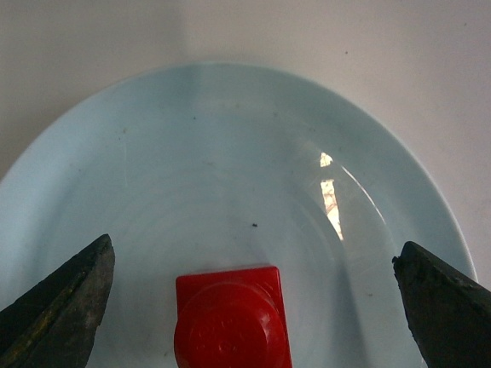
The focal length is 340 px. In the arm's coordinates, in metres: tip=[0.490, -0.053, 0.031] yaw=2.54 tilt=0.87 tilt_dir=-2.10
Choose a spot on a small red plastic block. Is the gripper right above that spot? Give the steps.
Small red plastic block: pixel (233, 318)
Going straight down, the gripper lands at: (255, 257)
Gap right in the image ≈ -0.005 m
Gap up in the image ≈ -0.019 m
Image right, in the arm's axes = (cos(yaw), sin(yaw)) = (cos(2.54), sin(2.54)) = (-0.824, 0.566)
Image up, in the arm's axes = (-sin(yaw), cos(yaw)) = (-0.566, -0.824)
Move = gap right × image right + gap up × image up = -0.005 × (-0.824, 0.566) + (-0.019) × (-0.566, -0.824) = (0.015, 0.013) m
New position = tip + move = (0.490, -0.053) + (0.015, 0.013) = (0.505, -0.040) m
Length of the move = √(0.015² + 0.013²) = 0.01985 m
Lined up (within 0.02 m)? 0.01985 < 0.02, so yes
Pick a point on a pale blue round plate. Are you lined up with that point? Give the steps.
Pale blue round plate: pixel (202, 155)
Going straight down, the gripper lands at: (255, 257)
Gap right in the image ≈ -0.022 m
Gap up in the image ≈ 0.042 m
Image right, in the arm's axes = (cos(yaw), sin(yaw)) = (cos(2.54), sin(2.54)) = (-0.824, 0.566)
Image up, in the arm's axes = (-sin(yaw), cos(yaw)) = (-0.566, -0.824)
Move = gap right × image right + gap up × image up = -0.022 × (-0.824, 0.566) + 0.042 × (-0.566, -0.824) = (-0.006, -0.047) m
New position = tip + move = (0.490, -0.053) + (-0.006, -0.047) = (0.484, -0.100) m
Length of the move = √((-0.006)² + (-0.047)²) = 0.047 m
Lined up (within 0.02 m)? 0.047 ≥ 0.02, so no
